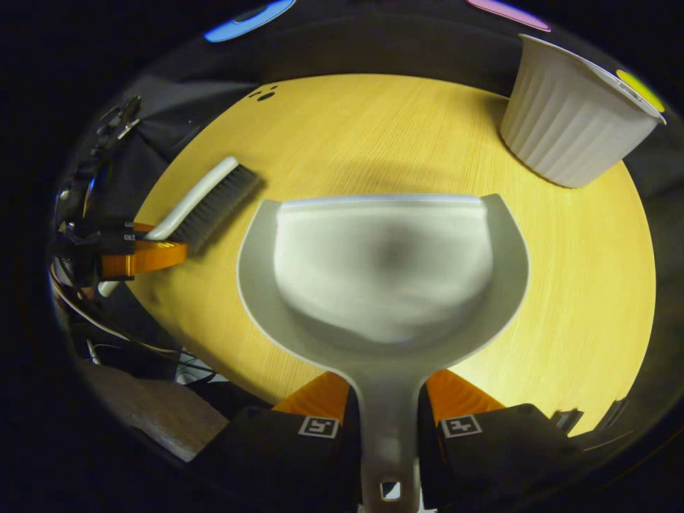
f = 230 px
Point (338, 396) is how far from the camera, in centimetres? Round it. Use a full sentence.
Seen from the camera, point (338, 396) lies at a depth of 9 cm.

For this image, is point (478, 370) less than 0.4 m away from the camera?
yep

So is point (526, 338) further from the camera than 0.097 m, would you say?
yep

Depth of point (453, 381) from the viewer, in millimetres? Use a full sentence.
Relative to the camera, point (453, 381) sits at a depth of 93 mm.

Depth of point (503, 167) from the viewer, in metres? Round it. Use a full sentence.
Point (503, 167) sits 0.23 m from the camera.

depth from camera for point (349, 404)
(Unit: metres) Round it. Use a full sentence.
Point (349, 404) is at a depth of 0.09 m.

